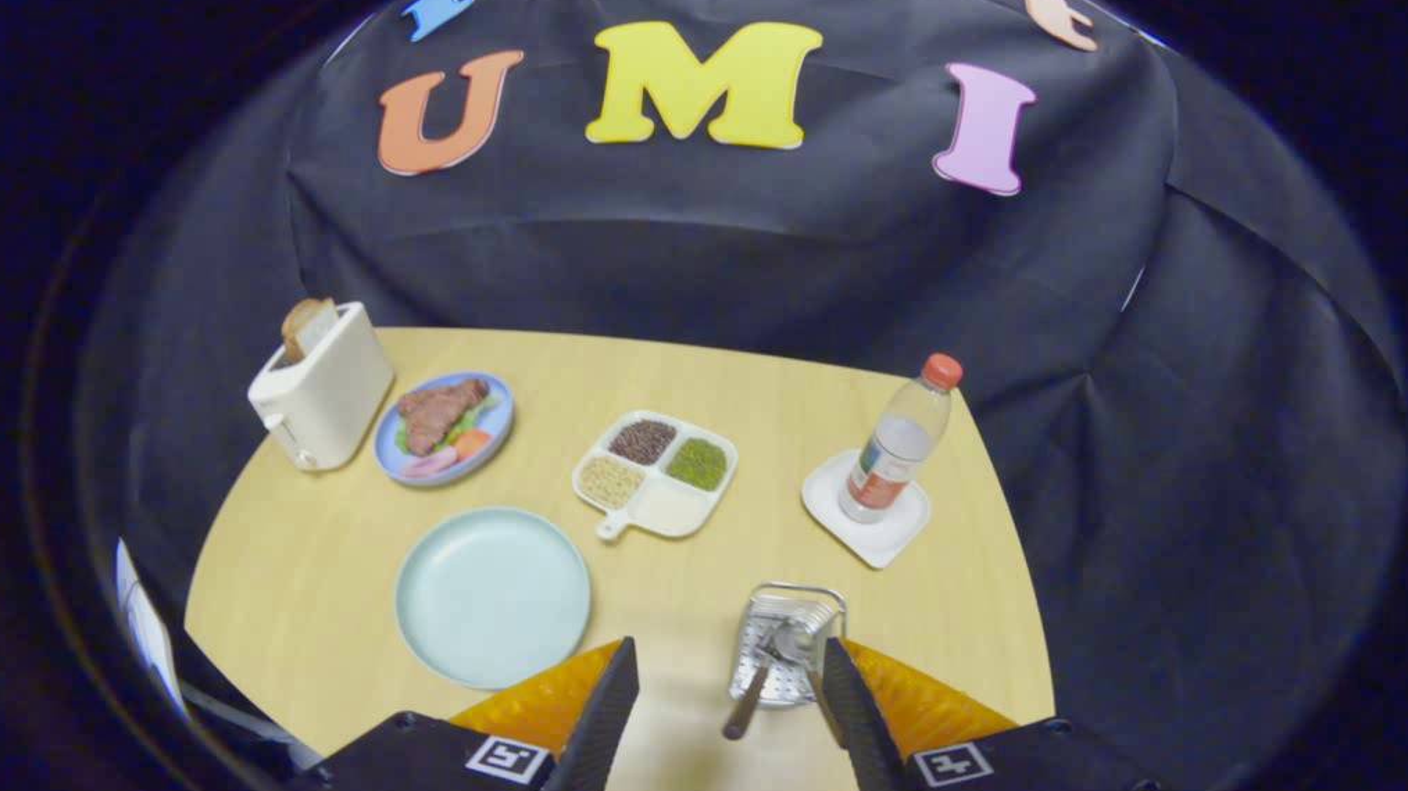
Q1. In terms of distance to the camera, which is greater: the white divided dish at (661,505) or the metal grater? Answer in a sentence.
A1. The white divided dish, it's more distant.

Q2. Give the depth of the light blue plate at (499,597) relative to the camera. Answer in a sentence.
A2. I'd say 35.8 centimetres.

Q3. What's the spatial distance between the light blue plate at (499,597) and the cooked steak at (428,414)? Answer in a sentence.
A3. That's roughly 30.1 centimetres.

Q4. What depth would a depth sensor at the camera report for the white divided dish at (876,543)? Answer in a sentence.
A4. I'd estimate 45.8 centimetres.

